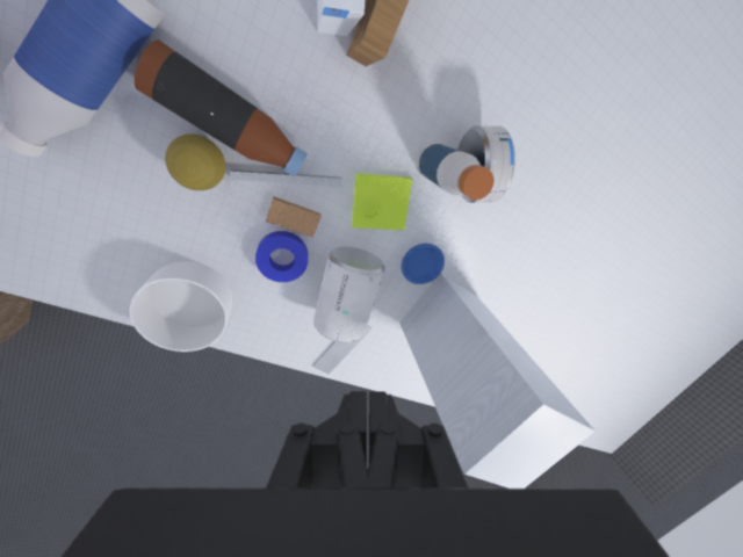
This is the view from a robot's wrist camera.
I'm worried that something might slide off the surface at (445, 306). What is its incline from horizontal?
Around 90 degrees

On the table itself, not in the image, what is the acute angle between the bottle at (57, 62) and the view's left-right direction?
Around 43 degrees

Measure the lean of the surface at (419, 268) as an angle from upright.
Around 89 degrees

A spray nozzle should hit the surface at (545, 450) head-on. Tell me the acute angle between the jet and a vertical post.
Around 0 degrees

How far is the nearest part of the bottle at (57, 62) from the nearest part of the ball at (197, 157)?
Around 6.1 centimeters

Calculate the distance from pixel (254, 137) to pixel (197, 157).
Around 5.8 centimeters

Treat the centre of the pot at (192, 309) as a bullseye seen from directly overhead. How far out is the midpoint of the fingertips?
Around 22.2 centimeters

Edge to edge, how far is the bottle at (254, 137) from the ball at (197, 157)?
Around 0.5 centimeters

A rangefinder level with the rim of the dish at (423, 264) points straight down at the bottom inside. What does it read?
Around 1.0 centimeters

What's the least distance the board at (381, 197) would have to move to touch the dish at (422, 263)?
Around 2.8 centimeters

